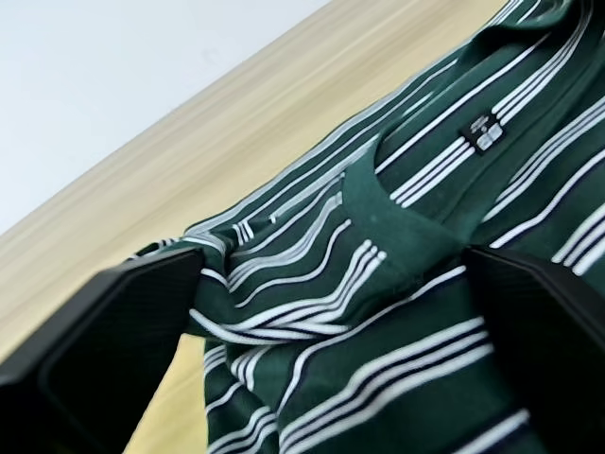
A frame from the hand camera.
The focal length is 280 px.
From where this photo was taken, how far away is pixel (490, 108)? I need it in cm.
12.5 centimetres.
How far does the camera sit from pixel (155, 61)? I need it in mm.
474 millimetres.
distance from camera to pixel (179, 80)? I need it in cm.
50.1 centimetres.
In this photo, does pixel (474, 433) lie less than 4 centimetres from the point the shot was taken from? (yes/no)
No.
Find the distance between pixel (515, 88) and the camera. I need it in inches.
4.9 inches.
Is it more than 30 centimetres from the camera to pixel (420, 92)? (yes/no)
No.
